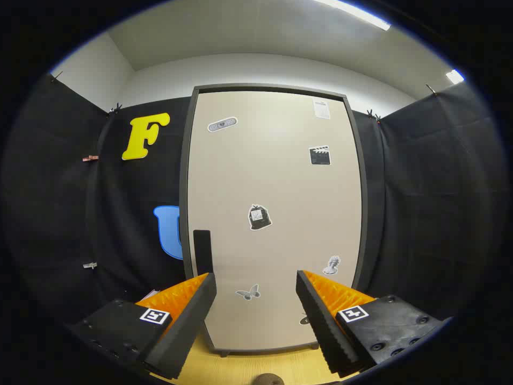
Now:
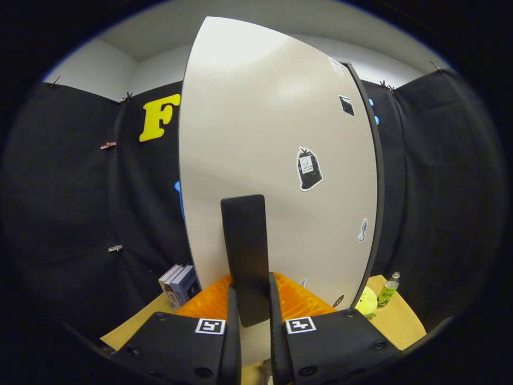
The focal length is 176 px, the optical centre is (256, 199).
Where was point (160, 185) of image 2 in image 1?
[137, 207]
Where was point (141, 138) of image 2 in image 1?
[124, 157]
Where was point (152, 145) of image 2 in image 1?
[134, 166]
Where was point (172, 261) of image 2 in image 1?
[147, 283]
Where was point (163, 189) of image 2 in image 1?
[140, 212]
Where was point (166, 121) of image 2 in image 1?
[150, 142]
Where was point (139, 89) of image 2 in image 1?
[130, 101]
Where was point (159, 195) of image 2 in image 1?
[136, 218]
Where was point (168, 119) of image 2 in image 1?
[153, 139]
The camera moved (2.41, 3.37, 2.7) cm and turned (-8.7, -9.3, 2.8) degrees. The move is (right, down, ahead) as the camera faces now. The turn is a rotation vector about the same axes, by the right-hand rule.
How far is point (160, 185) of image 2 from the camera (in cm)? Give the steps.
Match in image 1: (137, 207)
Lens distortion: too large to triangulate
Depth ≈ 75.3 cm
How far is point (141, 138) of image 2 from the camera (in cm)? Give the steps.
Match in image 1: (124, 157)
Lens distortion: too large to triangulate
Depth ≈ 73.2 cm
